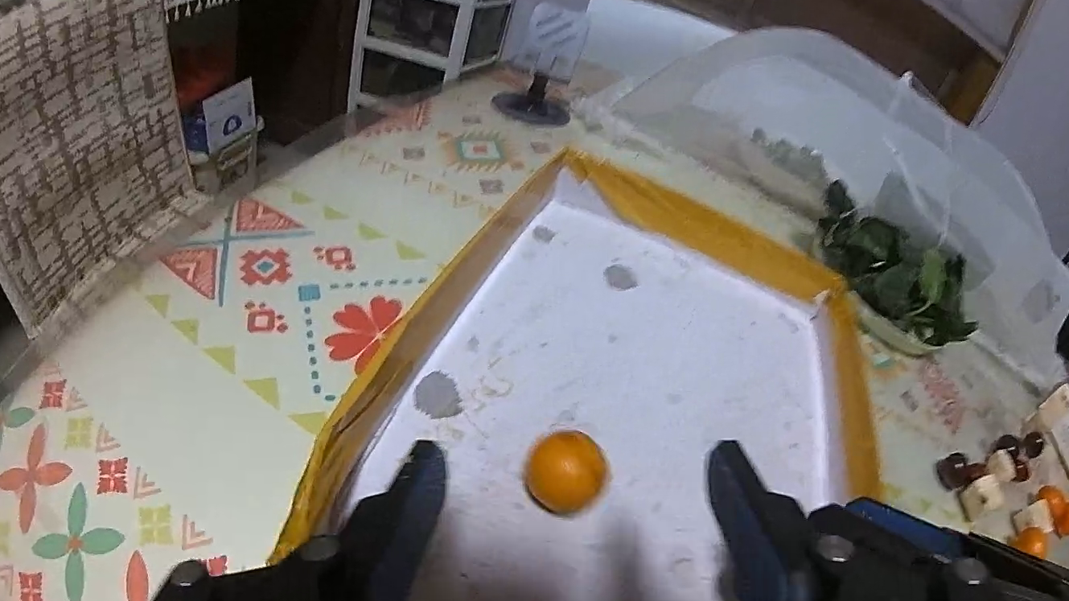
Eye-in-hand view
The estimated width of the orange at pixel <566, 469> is 3.1 cm.
